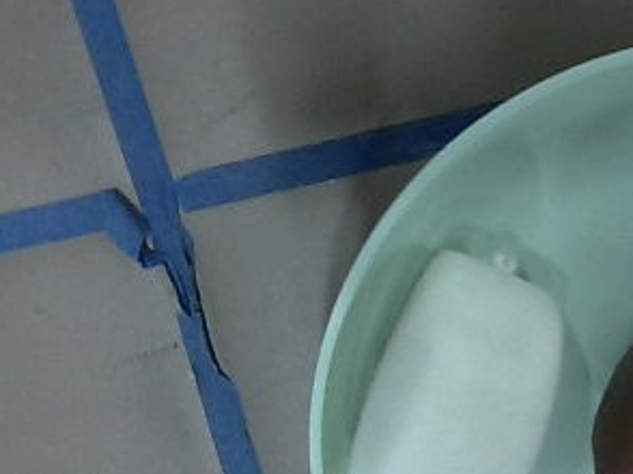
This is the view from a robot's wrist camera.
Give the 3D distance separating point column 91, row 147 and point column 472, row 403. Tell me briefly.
Best guess: 112 mm.
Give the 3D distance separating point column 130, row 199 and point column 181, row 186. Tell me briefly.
Best guess: 13 mm.
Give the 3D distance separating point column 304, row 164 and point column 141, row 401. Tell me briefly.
Best guess: 78 mm.
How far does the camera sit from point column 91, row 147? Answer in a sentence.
That's 254 mm.
